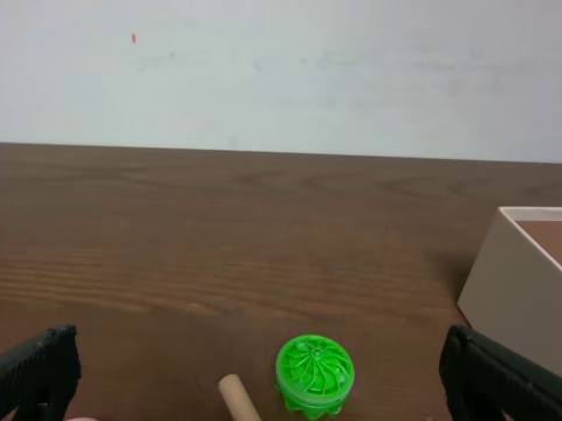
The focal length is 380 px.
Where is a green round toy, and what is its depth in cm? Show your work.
Position in the image: (315, 372)
Endpoints: (277, 360), (348, 391)
Apparent size = √((348 - 277)² + (391 - 360)²) = 77 px
Physical size ≈ 4.9 cm
Depth = focal length · physical size / apparent size = 380 · 4.9 / 77 = 24.2 cm
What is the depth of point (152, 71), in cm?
55.3
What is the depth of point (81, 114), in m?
0.591
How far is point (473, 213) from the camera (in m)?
0.466
